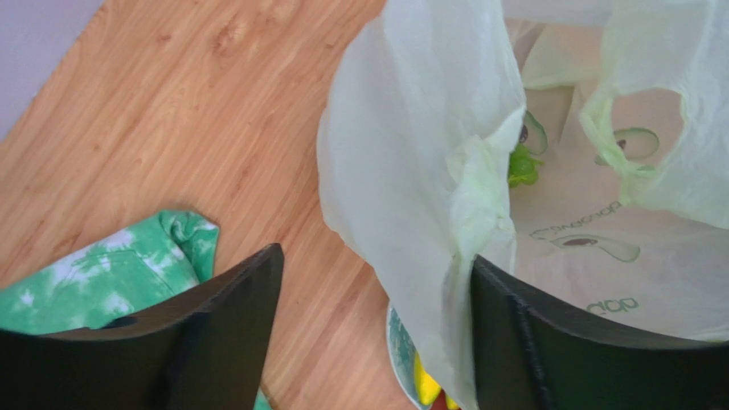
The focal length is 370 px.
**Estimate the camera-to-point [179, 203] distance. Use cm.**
41.7

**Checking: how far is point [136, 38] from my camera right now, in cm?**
43.3

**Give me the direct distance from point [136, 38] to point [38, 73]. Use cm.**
11.4

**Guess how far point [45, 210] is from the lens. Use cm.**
41.8

